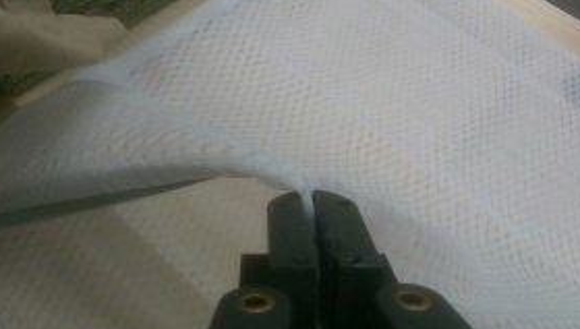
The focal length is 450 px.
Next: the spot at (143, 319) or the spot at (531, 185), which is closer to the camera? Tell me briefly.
the spot at (143, 319)

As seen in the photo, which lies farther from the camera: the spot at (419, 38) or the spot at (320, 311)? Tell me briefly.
The spot at (419, 38).

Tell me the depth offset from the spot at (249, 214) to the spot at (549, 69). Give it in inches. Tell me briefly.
4.5 inches more distance.

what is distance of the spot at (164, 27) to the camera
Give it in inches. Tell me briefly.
Approximately 12.3 inches.

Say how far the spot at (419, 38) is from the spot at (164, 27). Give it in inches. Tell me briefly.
It comes to 7.4 inches.

